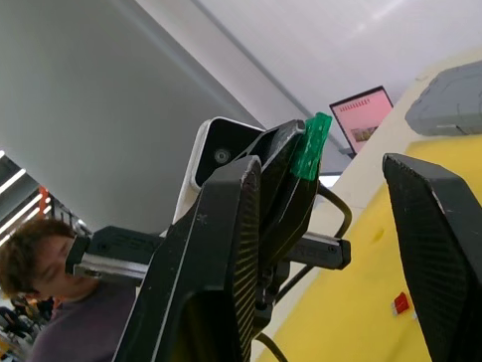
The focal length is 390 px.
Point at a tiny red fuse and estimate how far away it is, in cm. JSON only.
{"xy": [401, 303], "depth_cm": 37.2}
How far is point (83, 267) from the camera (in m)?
0.140
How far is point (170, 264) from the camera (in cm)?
6.2
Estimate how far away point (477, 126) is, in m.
0.520
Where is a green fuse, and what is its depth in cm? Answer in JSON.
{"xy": [314, 147], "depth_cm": 11.3}
